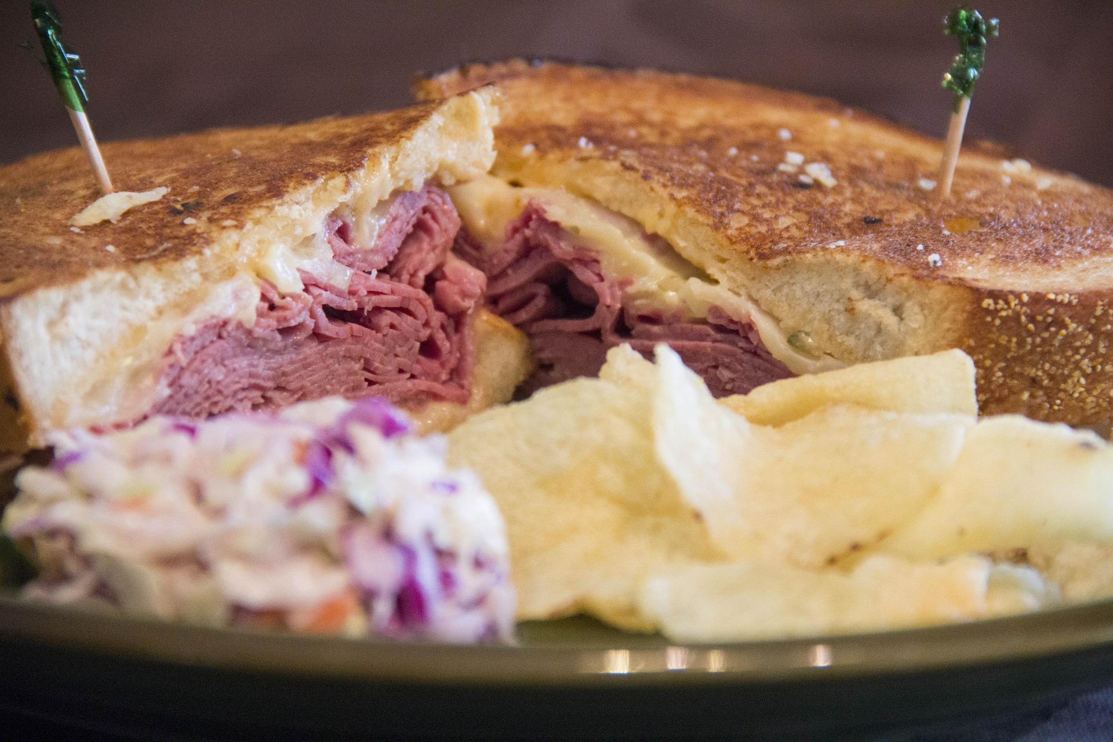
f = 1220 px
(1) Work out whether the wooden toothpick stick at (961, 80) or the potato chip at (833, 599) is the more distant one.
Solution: the wooden toothpick stick
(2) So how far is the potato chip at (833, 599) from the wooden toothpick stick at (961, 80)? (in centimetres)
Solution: 13 centimetres
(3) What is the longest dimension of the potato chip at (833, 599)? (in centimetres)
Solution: 6 centimetres
